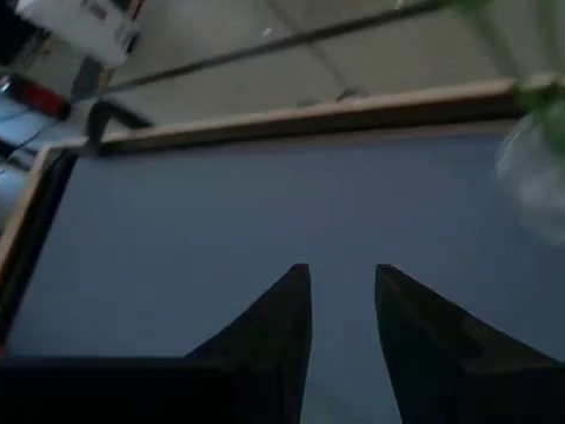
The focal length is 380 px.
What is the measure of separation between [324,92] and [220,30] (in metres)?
1.00

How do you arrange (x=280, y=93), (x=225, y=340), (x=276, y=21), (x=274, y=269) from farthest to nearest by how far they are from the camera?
(x=276, y=21) > (x=280, y=93) > (x=274, y=269) > (x=225, y=340)

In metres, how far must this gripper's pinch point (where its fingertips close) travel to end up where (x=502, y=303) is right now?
0.20

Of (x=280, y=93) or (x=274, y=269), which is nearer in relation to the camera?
(x=274, y=269)

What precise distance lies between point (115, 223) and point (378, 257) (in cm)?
40.6

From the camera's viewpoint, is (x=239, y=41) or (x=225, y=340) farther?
(x=239, y=41)

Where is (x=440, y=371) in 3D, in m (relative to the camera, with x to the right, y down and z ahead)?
(0.027, 0.027, 0.063)

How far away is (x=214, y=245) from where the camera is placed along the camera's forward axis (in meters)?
0.44

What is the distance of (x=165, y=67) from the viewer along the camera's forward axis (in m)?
2.46

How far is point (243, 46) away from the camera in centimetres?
206.9

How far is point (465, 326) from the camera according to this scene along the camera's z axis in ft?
0.22

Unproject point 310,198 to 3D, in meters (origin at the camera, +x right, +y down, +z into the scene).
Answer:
(0.028, -0.014, 0.385)

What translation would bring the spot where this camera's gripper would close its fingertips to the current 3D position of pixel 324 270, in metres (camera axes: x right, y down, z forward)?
(0.020, 0.034, 0.238)

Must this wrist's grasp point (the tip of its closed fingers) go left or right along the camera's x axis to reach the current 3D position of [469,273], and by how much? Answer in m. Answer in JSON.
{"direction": "right", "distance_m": 0.120}

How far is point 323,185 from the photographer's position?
1.249 ft

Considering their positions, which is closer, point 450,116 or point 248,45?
point 450,116

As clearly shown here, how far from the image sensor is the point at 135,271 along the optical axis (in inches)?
19.79

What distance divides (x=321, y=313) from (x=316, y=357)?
0.119ft

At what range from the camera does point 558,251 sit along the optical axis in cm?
24.6

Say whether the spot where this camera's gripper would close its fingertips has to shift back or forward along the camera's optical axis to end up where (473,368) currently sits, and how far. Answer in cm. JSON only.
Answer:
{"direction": "back", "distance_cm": 5.5}

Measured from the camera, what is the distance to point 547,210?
0.638 ft

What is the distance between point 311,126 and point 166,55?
7.947 feet

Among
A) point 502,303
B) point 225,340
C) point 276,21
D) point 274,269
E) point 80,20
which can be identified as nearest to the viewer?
point 225,340

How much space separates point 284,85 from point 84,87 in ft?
6.73

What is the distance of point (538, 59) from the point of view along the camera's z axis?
1141mm

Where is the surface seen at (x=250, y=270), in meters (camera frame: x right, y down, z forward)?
(-0.032, 0.060, 0.396)

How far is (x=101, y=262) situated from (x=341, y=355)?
0.39 m
